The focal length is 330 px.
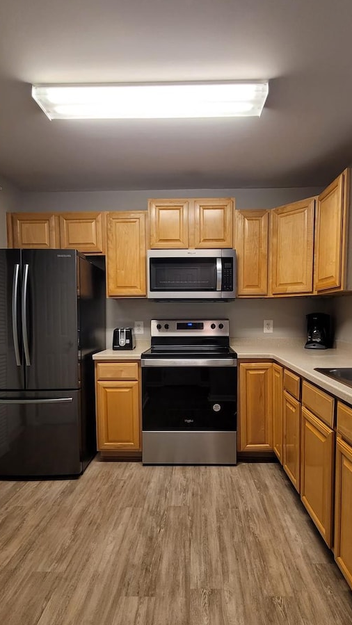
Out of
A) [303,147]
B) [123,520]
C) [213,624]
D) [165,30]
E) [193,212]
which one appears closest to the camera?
[213,624]

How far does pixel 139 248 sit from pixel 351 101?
1.79 m

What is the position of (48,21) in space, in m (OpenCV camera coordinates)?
(-0.52, -1.19, 1.47)

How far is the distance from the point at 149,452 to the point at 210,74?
8.31 feet

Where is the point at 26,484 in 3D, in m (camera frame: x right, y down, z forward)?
(-1.10, 1.27, 2.40)

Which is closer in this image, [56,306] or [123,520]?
[123,520]

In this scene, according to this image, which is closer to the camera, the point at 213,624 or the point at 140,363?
the point at 213,624

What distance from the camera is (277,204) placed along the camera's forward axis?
3.23m

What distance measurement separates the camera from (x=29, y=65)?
1711mm

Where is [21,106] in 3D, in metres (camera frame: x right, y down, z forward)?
(-0.89, -1.18, 2.02)

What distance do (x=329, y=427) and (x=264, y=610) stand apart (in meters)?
0.81

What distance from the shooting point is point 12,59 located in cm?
167

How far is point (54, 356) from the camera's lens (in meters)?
2.49

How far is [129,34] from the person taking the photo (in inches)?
59.5

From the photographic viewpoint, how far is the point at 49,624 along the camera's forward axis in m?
1.24

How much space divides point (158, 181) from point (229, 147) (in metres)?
0.88

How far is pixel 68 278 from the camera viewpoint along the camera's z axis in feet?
8.18

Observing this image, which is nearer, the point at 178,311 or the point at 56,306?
the point at 56,306

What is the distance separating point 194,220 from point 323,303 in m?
1.50

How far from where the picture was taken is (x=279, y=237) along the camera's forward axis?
2830mm

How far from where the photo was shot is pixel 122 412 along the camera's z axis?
268 centimetres

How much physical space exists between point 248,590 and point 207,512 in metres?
0.59

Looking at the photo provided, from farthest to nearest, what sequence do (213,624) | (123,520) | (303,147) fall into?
(303,147) → (123,520) → (213,624)
